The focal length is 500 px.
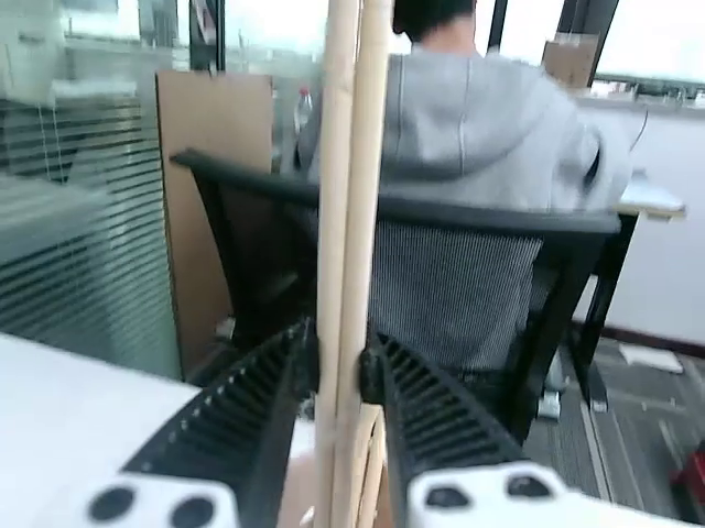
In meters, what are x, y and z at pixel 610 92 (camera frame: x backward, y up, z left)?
(-1.806, 0.622, -0.896)

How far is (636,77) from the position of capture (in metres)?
1.799

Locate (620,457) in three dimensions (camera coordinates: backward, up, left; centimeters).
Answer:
(-149.2, -57.7, -77.0)

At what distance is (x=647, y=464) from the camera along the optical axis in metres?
1.472

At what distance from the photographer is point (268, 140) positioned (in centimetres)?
134.4

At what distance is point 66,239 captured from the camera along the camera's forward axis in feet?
2.856

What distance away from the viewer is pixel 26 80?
0.762 metres

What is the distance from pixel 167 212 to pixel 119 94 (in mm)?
236

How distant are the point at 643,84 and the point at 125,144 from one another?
1747 millimetres

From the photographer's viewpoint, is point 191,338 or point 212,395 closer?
point 212,395

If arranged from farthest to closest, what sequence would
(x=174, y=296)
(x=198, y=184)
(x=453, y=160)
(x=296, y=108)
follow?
(x=296, y=108) → (x=174, y=296) → (x=453, y=160) → (x=198, y=184)

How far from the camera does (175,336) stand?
45.60 inches

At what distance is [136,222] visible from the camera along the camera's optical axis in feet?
3.254

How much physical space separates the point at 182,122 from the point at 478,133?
618 millimetres

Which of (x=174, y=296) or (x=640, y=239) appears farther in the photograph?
(x=640, y=239)

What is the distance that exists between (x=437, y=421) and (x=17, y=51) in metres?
0.908

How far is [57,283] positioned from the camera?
0.872 meters

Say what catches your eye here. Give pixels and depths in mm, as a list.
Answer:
- chopsticks (347, 198): 116 mm
